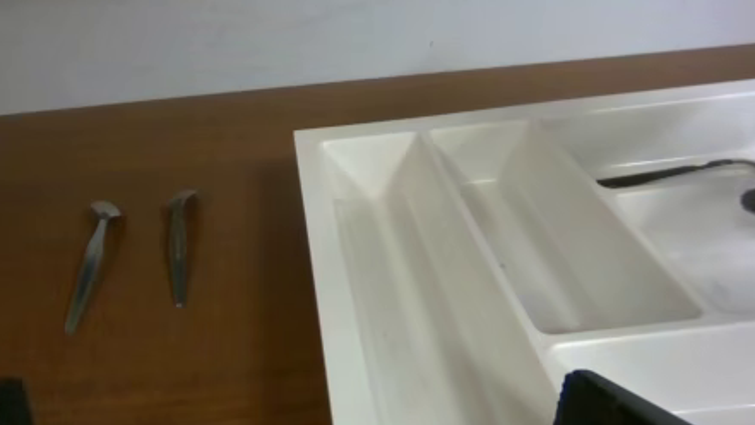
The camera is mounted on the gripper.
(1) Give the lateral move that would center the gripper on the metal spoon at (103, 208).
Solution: Left: 15.3 centimeters
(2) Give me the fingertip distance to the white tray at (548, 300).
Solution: Approximately 27.9 centimeters
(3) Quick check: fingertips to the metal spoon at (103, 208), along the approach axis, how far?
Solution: Approximately 32.1 centimeters
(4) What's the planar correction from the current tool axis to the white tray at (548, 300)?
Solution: Right: 14.9 centimeters, down: 12.3 centimeters
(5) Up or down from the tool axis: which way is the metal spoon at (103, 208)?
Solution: Down
